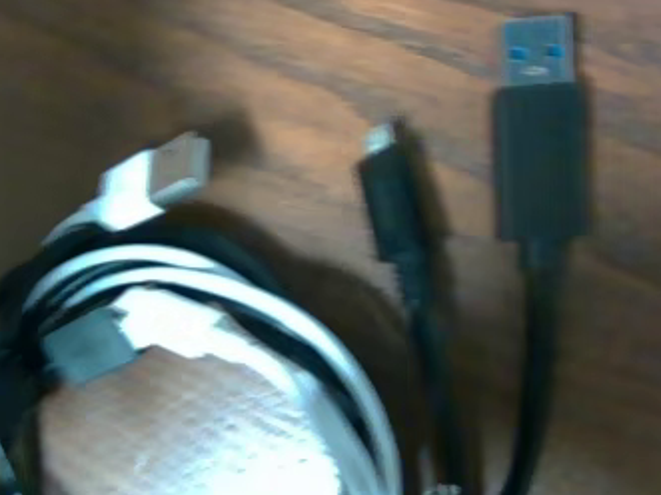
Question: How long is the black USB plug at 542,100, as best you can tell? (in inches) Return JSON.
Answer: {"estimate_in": 1.8}

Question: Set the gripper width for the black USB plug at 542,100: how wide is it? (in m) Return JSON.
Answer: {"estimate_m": 0.016}

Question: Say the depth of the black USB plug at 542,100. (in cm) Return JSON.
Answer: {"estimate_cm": 11.7}

